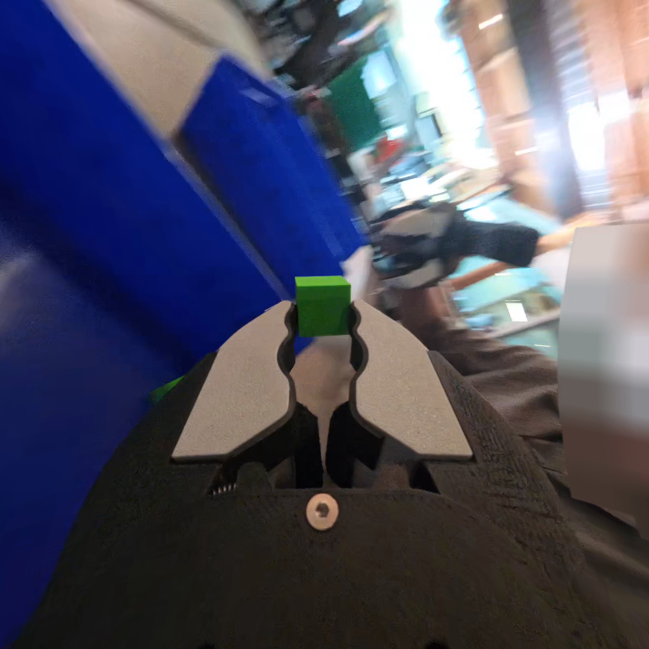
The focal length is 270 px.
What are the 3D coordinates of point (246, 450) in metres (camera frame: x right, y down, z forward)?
(-0.018, 0.030, 0.064)

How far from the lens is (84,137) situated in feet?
0.523

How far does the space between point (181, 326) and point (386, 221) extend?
24.4 cm

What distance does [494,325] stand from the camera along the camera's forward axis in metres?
4.441

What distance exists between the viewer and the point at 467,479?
0.190 feet

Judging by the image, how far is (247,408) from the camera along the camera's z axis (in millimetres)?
74

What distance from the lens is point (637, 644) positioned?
0.205 m

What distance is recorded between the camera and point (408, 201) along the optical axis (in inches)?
171.83

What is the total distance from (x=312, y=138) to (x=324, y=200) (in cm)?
10.4

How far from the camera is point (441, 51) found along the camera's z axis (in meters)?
4.056

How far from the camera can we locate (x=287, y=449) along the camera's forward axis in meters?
0.075

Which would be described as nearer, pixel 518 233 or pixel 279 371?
pixel 279 371

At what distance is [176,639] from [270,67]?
15.018 ft

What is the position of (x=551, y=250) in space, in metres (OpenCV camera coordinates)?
(3.279, -1.065, 3.928)

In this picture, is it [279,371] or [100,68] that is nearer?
[279,371]

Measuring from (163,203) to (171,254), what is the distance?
3.4 cm

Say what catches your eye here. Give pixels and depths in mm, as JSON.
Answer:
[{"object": "green cube", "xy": [322, 306], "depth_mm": 126}]
